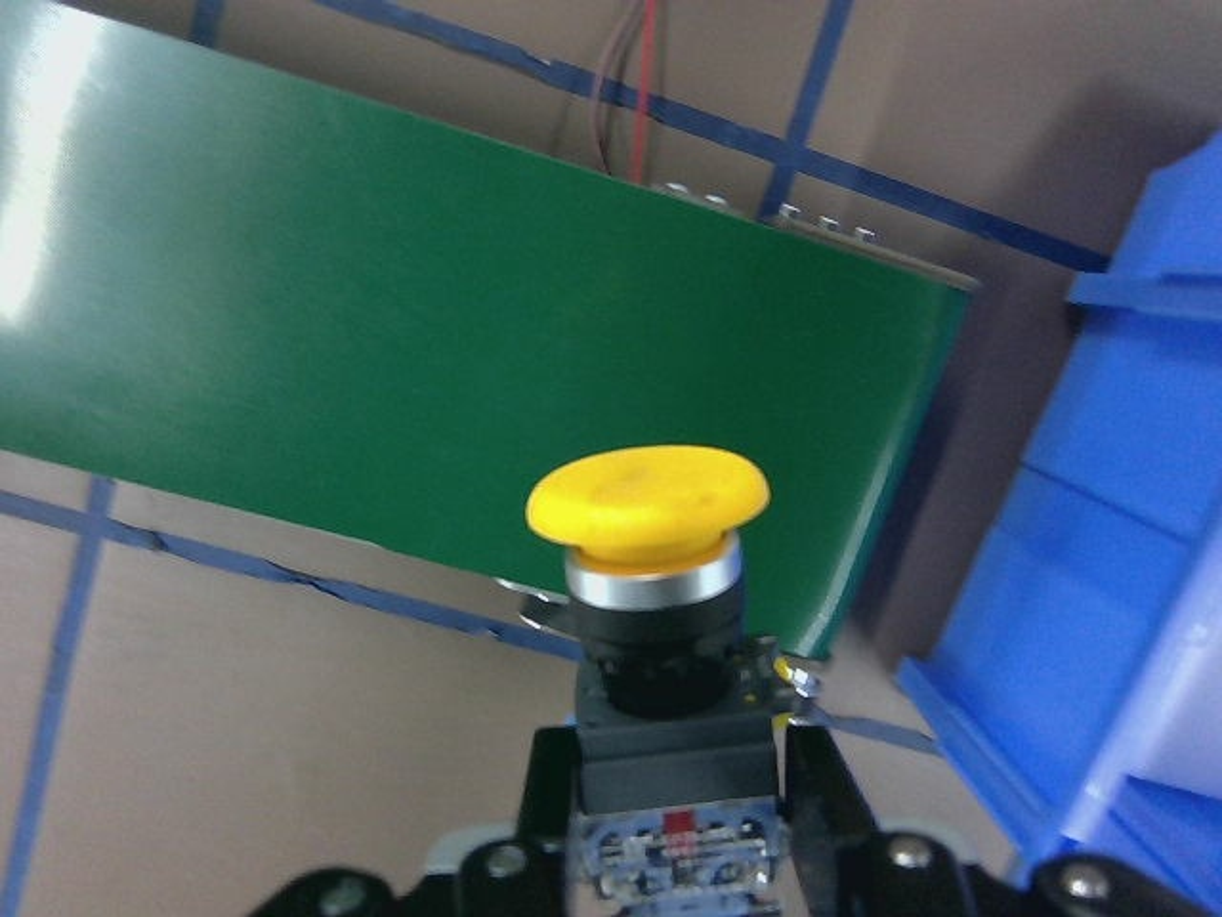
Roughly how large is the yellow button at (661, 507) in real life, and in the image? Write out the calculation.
Physical size ≈ 4.1 cm
Opposite edges: (527, 517), (765, 501)
Apparent size = √((765 - 527)² + (517 - 501)²) = 239 px
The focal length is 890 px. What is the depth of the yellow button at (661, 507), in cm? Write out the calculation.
Depth = focal length × physical size / apparent size = 890 × 4.1 / 239 = 15.3 cm
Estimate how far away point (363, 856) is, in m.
0.432
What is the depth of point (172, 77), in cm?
28.6
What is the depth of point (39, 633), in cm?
39.6
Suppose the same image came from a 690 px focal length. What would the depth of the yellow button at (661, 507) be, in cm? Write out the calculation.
Depth = focal length × physical size / apparent size = 690 × 4.1 / 239 = 11.8 cm
